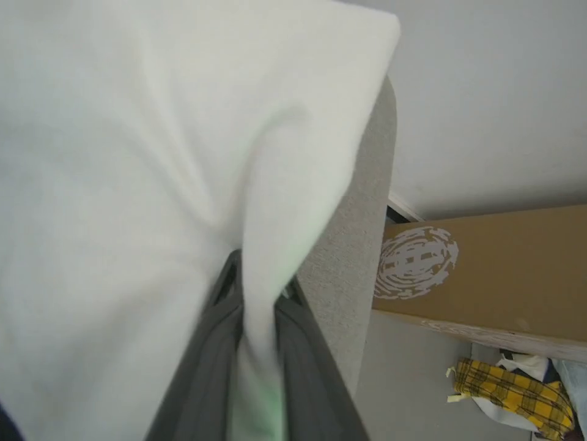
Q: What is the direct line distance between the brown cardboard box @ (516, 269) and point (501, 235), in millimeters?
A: About 79 mm apart.
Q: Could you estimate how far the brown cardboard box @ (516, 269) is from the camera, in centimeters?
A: 63.1 cm from the camera.
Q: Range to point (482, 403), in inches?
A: 43.5 in or so.
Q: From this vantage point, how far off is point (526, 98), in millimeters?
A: About 467 mm.
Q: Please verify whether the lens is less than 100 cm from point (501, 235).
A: Yes.
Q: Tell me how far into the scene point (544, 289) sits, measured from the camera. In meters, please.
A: That's 0.584 m.
